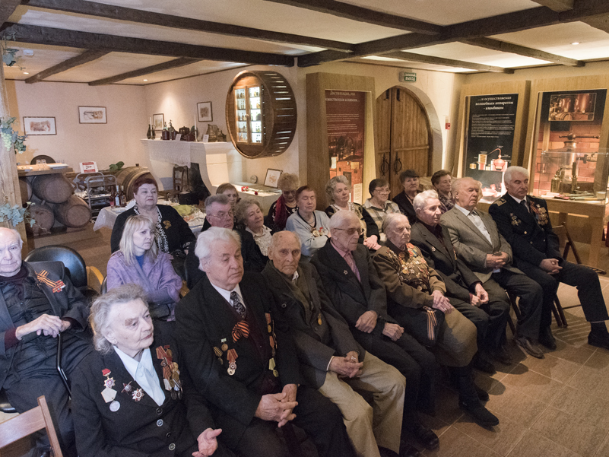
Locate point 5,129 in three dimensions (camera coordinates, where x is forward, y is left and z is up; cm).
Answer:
(339, 236, 78)

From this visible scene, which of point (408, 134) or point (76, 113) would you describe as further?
point (76, 113)

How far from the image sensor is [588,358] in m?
3.48

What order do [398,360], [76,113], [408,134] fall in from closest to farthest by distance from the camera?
[398,360] < [408,134] < [76,113]

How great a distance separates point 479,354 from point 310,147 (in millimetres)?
3199

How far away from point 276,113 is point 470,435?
12.9ft

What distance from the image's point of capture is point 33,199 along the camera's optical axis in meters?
6.72

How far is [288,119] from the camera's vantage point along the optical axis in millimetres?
5377

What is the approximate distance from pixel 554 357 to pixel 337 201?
224 cm

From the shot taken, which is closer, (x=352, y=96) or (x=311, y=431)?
(x=311, y=431)

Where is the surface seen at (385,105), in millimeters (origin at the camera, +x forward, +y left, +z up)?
(6917, -1287, 1969)

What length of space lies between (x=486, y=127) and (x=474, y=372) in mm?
5051

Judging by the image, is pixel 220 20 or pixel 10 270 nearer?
pixel 10 270

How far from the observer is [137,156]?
36.3 feet

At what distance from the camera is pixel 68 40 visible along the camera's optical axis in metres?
3.87

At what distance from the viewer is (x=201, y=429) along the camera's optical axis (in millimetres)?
1909

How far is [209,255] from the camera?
2.21 metres

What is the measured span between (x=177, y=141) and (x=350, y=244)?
6060mm

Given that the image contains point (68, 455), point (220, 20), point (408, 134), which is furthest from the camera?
point (408, 134)

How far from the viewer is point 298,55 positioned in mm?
5339

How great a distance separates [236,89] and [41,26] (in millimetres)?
2401

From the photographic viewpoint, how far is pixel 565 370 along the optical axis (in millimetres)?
3317

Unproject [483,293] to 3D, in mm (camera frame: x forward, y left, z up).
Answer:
(3353, -1381, -505)
